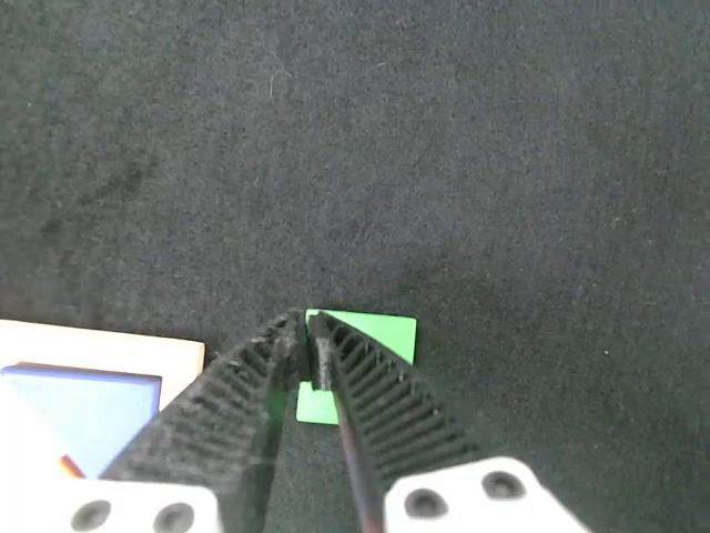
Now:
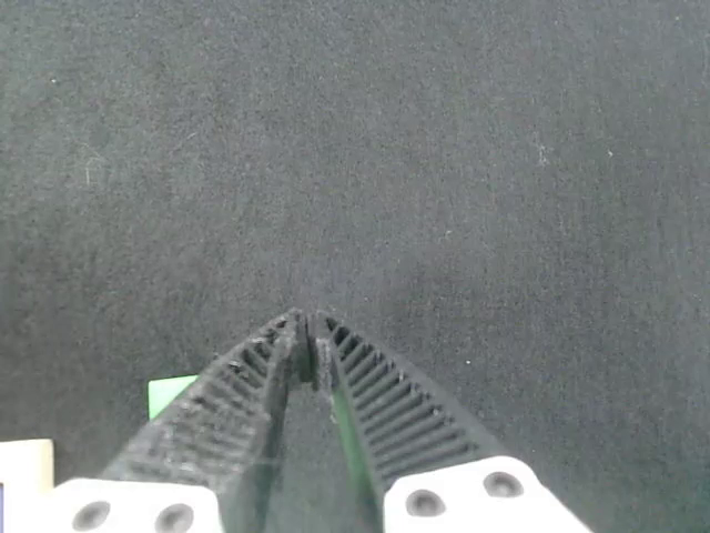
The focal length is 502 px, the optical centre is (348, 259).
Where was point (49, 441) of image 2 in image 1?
[202, 345]
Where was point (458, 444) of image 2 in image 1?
on the gripper
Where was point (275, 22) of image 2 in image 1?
out of view
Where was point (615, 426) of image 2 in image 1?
out of view
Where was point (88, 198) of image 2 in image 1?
[268, 112]
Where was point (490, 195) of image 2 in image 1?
[669, 190]
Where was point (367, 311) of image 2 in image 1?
[521, 283]
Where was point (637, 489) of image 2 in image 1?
out of view
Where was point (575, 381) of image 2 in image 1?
[704, 390]
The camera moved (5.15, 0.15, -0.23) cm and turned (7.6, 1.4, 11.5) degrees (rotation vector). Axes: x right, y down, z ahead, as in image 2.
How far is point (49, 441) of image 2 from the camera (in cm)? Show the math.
Same point in image 1: (202, 345)
Lens distortion: small
Without the rotation = (202, 345) rotated by (-7.6, -1.4, -11.5) degrees = (211, 446)
Shift in x = 211 - 49 = 162 px
Pixels from centre = 211 - 348 = -137 px
Depth = (focal length * move right - pixels from centre * move ahead) / shift = (502 * 5.15 - (-137) * (-0.23)) / 162 = (2585.3 - 31.51) / 162 = 2553.79 / 162 = 15.8 cm
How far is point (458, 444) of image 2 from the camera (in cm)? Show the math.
Same point in image 1: it moves with the camera, so can't triangulate
Estimated depth: about 8.6 cm
